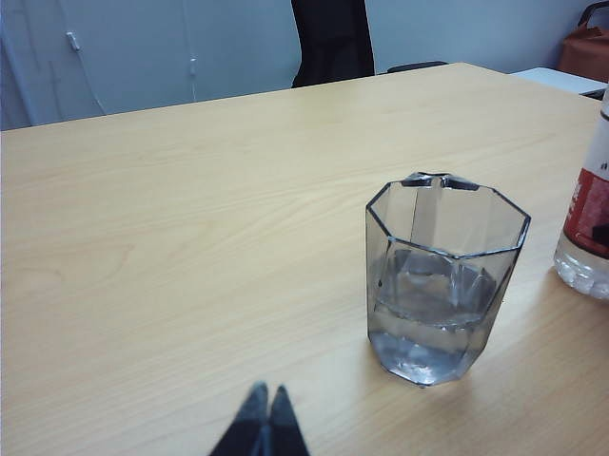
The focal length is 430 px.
Input: Does the TCP fall short of the bottle @ (582, 249) after 20 inches along its heading? (Y/N)
Output: N
Input: How big is the sideways gap from the hand to the bottle @ (582, 249), and which way, in inches? No need to be exact.
Output: Estimate: 8 inches to the right.
